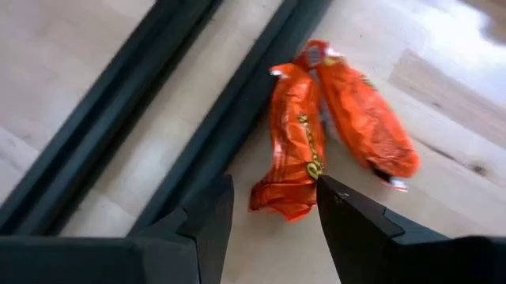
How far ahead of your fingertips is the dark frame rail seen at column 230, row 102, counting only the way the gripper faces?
about 3.6 centimetres
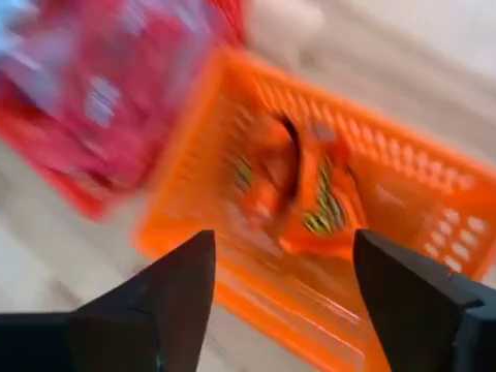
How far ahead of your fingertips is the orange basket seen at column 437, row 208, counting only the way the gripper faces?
about 6.9 centimetres
